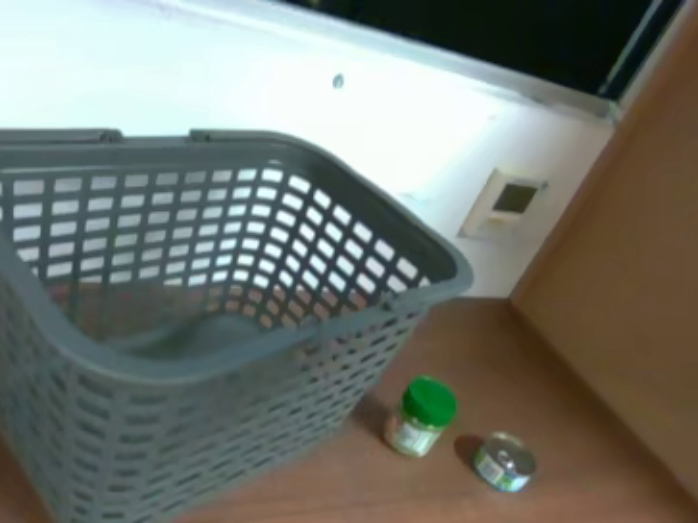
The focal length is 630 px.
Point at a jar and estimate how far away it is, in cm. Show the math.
Pixel: (423, 414)
Endpoints: (400, 452), (441, 383)
Apparent size = √((441 − 400)² + (452 − 383)²) = 80 px
True size ≈ 10.2 cm
Depth = focal length × true size / apparent size = 630 × 10.2 / 80 = 80.3 cm
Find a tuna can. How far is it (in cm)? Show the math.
Pixel: (504, 462)
Endpoints: (481, 447), (529, 478)
Apparent size = √((529 − 481)² + (478 − 447)²) = 57 px
True size ≈ 7.2 cm
Depth = focal length × true size / apparent size = 630 × 7.2 / 57 = 79.6 cm
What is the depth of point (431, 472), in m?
0.80
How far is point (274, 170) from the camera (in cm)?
71.8
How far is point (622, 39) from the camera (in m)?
1.01
